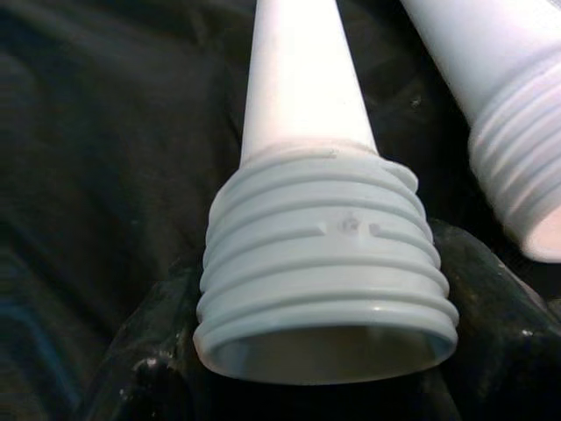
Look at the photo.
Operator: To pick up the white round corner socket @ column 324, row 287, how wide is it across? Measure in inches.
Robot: Best guess: 1.7 in.
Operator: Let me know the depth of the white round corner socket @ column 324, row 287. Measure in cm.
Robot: Its depth is about 5.3 cm.
